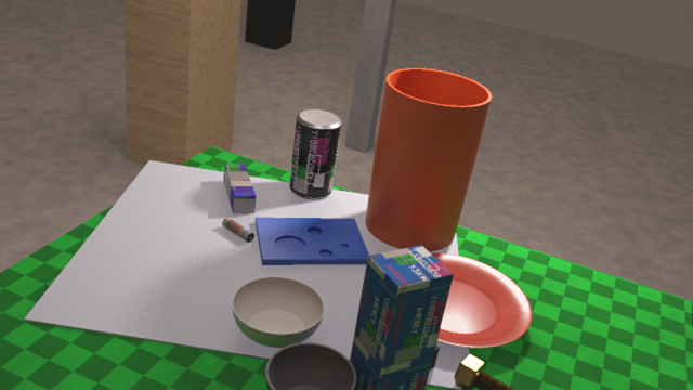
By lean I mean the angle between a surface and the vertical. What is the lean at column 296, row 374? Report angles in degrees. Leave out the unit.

35

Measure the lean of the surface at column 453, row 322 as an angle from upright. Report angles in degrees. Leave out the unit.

90

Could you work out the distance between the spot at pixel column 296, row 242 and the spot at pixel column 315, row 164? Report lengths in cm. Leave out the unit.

13.9

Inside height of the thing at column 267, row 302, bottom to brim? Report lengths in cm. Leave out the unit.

3.2

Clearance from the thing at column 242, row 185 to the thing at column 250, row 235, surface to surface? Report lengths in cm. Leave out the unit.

2.9

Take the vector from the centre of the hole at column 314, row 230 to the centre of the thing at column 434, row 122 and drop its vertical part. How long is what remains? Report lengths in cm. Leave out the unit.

14.9

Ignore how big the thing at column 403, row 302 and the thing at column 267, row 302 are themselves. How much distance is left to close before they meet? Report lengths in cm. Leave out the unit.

5.3

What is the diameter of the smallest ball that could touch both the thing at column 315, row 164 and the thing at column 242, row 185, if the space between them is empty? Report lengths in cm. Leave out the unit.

6.5

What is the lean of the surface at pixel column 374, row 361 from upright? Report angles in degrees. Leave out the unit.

0

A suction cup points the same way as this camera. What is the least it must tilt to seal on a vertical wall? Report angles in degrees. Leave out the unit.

28

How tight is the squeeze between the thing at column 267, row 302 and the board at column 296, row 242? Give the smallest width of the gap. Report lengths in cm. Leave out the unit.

8.3

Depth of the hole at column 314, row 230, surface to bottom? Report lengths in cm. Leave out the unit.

0.6

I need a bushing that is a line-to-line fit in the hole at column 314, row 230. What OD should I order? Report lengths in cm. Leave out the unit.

2.1

